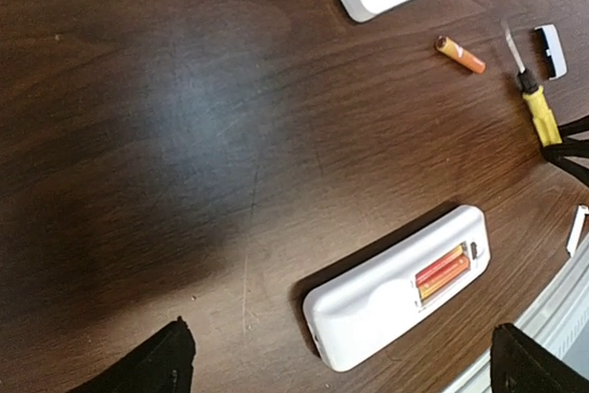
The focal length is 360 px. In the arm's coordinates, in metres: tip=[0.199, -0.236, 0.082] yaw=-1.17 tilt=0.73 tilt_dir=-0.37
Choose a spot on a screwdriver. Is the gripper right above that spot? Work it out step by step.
Screwdriver: pixel (533, 90)
Spot straight below the gripper: (254, 283)
Offset right in the image ≈ 0.230 m
Offset up in the image ≈ 0.125 m
Image right, in the arm's axes = (cos(yaw), sin(yaw)) = (cos(-1.17), sin(-1.17)) = (0.390, -0.921)
Image up, in the arm's axes = (-sin(yaw), cos(yaw)) = (0.921, 0.390)
Move = offset right × image right + offset up × image up = 0.230 × (0.390, -0.921) + 0.125 × (0.921, 0.390) = (0.205, -0.163) m
New position = tip + move = (0.199, -0.236) + (0.205, -0.163) = (0.404, -0.399) m
Distance to move = √(0.205² + (-0.163)²) = 0.262 m
Lined up (within 0.02 m)? 0.262 ≥ 0.02, so no
